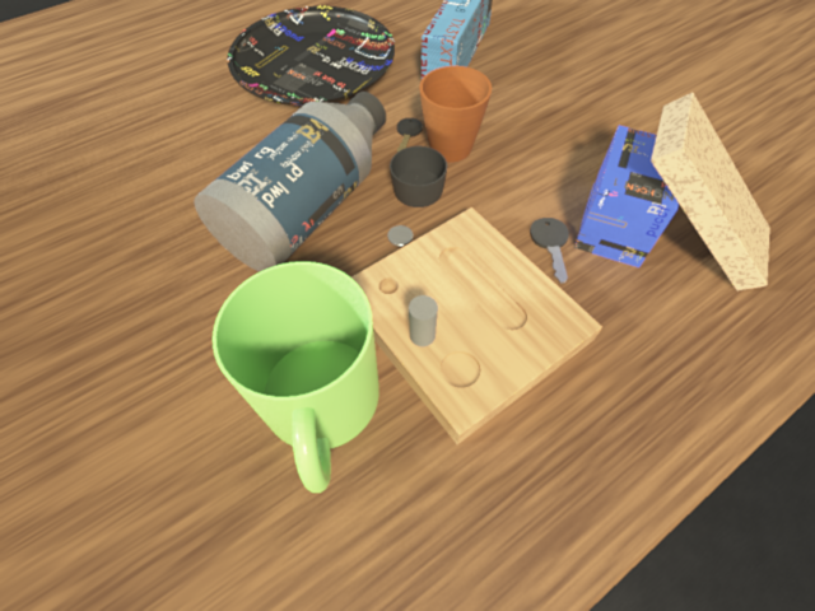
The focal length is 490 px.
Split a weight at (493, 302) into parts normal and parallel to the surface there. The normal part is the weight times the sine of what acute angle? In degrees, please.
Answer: 90°
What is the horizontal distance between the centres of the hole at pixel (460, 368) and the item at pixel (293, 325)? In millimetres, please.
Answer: 83 mm
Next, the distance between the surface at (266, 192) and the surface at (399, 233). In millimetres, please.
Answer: 100 mm
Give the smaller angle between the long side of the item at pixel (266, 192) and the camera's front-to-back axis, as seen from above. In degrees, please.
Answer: 34°
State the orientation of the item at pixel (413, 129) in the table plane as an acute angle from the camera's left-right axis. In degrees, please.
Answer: 85°
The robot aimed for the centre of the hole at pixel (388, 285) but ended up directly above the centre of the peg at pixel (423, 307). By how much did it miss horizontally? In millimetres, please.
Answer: 42 mm
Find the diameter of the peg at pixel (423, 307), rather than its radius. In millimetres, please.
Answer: 16 mm
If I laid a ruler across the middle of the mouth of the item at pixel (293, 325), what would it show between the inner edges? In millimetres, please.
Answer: 70 mm
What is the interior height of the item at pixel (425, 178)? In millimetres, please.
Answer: 21 mm
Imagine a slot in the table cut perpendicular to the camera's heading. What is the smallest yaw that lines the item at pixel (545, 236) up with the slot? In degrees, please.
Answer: 87°
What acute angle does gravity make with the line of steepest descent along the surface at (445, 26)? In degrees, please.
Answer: 90°
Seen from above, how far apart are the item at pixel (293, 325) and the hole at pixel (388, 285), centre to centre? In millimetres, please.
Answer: 76 mm
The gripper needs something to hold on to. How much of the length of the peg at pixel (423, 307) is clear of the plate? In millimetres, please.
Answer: 31 mm
